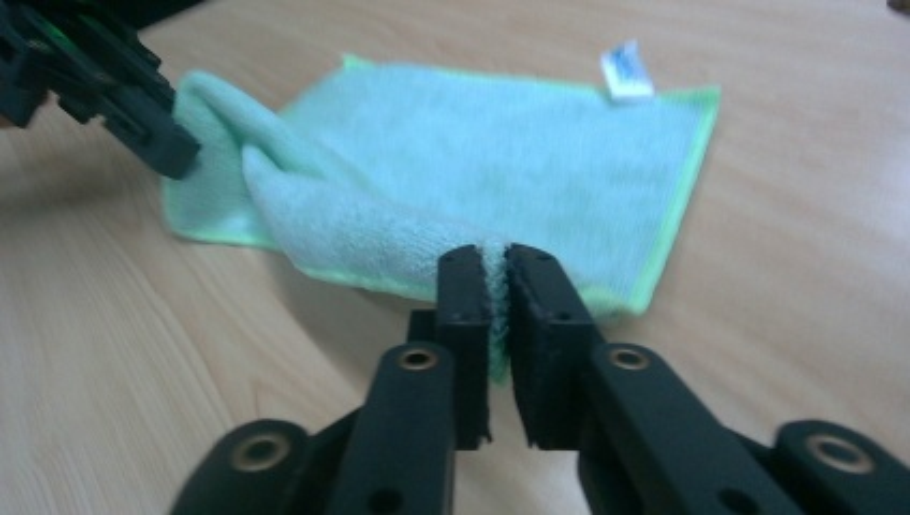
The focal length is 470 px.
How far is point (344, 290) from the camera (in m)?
0.21
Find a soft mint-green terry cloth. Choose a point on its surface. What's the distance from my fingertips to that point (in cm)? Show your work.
Where the fingertips would meet: at (491, 284), depth ≈ 11.2 cm
Soft mint-green terry cloth: at (419, 159), depth ≈ 25.4 cm
Ahead = object depth − fingertip depth = 25.4 − 11.2 = 14.2 cm
Right of the fingertips ≈ -2.8 cm
Down from the fingertips ≈ -5.9 cm
Straight-line distance = √(ahead² + right² + down²) = √(14.2² + (-2.8)² + (-5.9)²) = 15.6 cm
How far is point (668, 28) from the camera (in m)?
0.31
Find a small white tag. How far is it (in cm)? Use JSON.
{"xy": [629, 84], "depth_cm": 26.9}
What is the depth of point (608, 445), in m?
0.07
